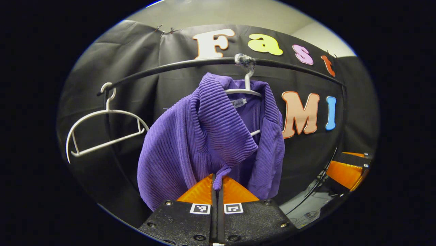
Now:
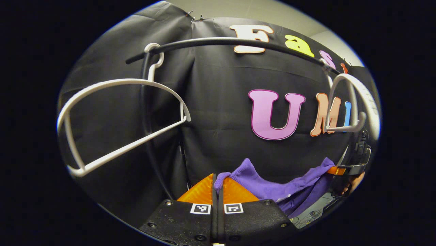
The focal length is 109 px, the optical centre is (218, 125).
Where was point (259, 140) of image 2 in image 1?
hidden
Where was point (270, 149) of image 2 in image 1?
hidden
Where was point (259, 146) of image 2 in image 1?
hidden
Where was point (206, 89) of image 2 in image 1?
[171, 102]
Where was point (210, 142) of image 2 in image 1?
hidden
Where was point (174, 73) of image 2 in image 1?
[140, 92]
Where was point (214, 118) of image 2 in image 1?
hidden
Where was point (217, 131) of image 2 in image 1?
hidden
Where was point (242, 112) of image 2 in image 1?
hidden
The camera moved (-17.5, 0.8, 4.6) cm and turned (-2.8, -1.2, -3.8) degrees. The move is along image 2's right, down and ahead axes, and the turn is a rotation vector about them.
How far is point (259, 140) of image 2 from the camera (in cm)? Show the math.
Match in image 1: hidden, so can't triangulate
Estimated depth ≈ 52.4 cm
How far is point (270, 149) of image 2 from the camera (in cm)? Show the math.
Match in image 1: hidden, so can't triangulate
Estimated depth ≈ 52.6 cm
